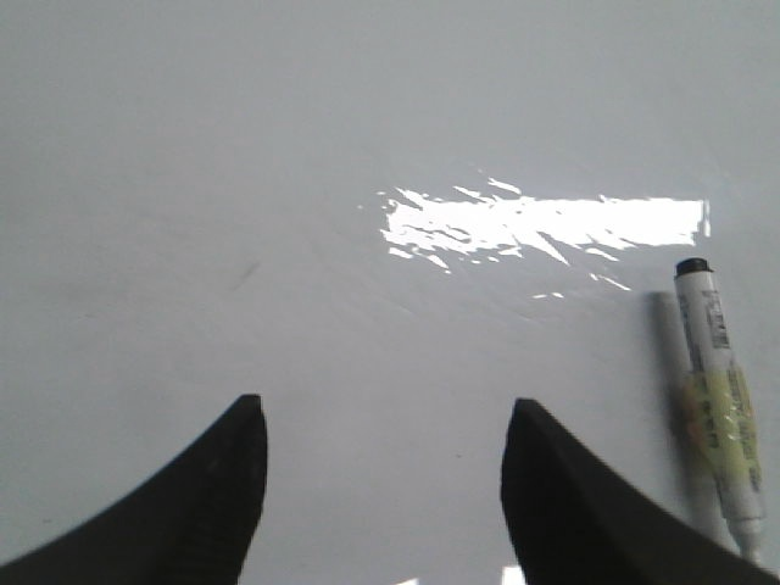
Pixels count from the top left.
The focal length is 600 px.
How far left or right should I steer the arm to line up with the marker near x=719, y=408? Measure in centimeters. Leave out the unit. Positive means left. -> -13.4
If we only count the gripper's forward direction, how far is the marker near x=719, y=408 from the fingertips? Measure in centimeters. Leave out the unit. -> 10.9
